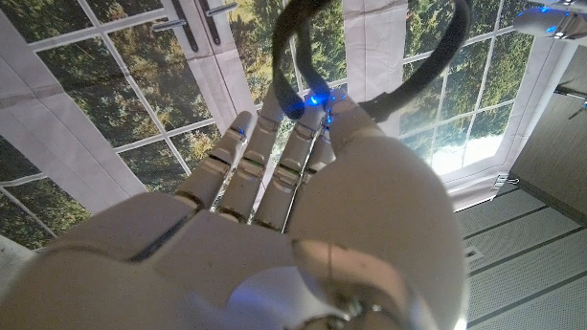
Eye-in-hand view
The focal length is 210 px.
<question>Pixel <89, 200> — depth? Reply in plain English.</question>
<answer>Estimated at 529 millimeters.</answer>
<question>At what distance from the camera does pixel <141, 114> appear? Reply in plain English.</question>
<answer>461 millimeters.</answer>
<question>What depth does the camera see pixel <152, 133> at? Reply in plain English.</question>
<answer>485 millimeters or so.</answer>
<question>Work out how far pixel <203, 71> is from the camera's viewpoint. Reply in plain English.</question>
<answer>445 millimeters, roughly.</answer>
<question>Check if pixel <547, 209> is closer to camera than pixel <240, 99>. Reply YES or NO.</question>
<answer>NO</answer>
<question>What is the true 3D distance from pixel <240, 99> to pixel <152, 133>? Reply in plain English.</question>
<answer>Just about 208 millimeters.</answer>
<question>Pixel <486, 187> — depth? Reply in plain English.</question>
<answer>Pixel <486, 187> sits about 857 millimeters away.</answer>
